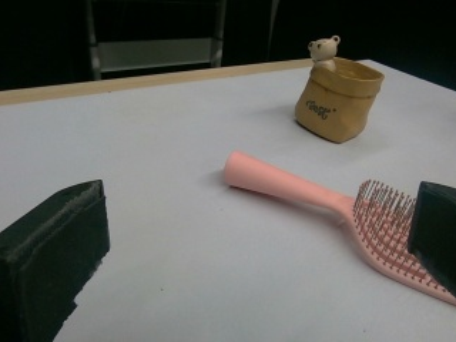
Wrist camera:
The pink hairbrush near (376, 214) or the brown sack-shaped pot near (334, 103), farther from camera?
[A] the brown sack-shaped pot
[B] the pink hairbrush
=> A
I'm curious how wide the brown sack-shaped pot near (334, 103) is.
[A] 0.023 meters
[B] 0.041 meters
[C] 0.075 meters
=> C
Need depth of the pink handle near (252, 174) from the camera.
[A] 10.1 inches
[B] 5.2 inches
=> A
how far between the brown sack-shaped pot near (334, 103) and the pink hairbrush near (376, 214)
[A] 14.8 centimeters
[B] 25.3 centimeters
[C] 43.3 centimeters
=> A
